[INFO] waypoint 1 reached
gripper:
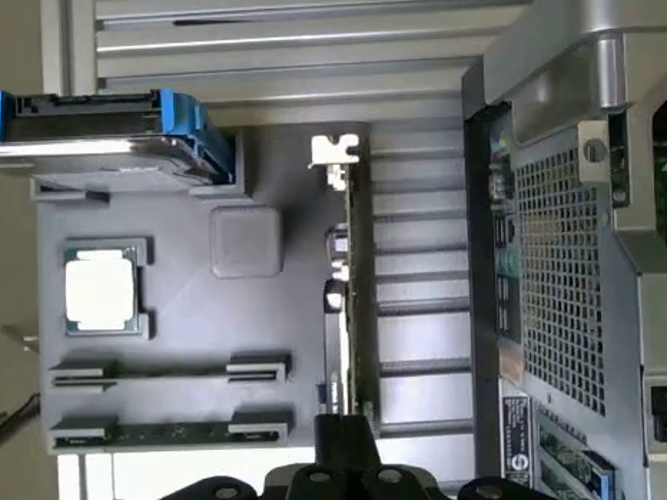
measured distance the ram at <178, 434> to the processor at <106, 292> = 3.9 inches
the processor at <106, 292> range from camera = 13.5 inches
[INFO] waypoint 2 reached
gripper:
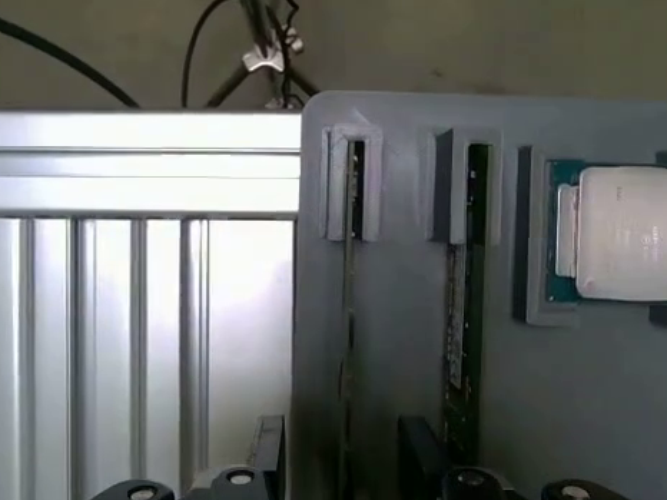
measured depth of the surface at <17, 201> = 7.5 inches
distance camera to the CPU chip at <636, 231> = 7.1 inches
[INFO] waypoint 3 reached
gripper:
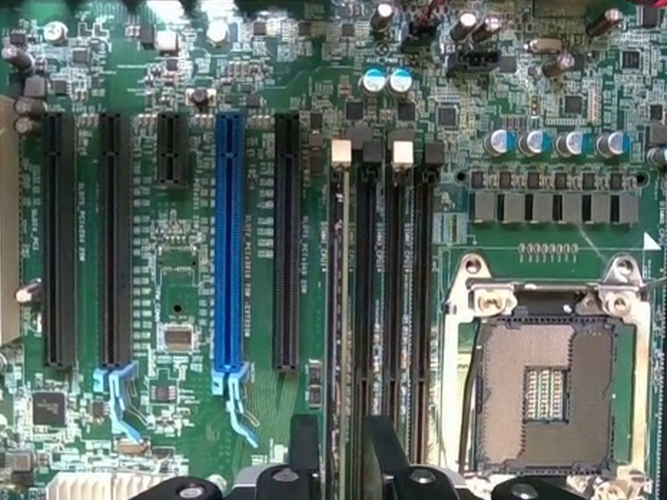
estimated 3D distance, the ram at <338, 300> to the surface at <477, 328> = 2.0 inches
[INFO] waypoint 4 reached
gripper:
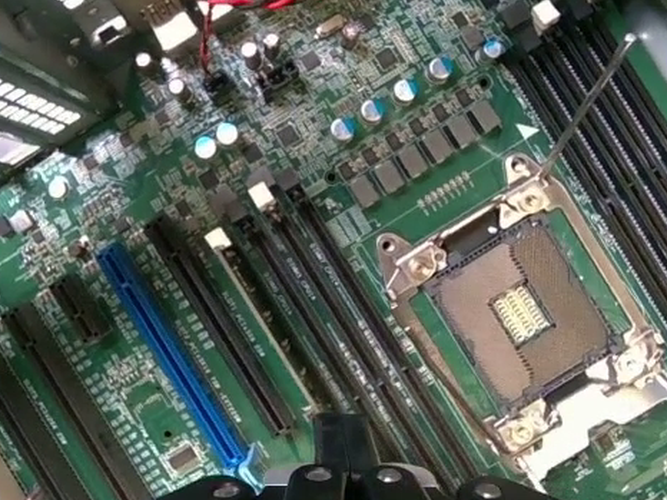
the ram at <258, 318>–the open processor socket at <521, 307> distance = 3.8 inches
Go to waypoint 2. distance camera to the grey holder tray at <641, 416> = 7.9 inches
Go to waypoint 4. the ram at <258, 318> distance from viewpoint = 7.9 inches
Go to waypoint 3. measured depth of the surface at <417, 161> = 8.0 inches
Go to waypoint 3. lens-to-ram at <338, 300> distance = 8.1 inches
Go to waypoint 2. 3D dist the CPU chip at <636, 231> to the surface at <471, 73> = 37.1 inches
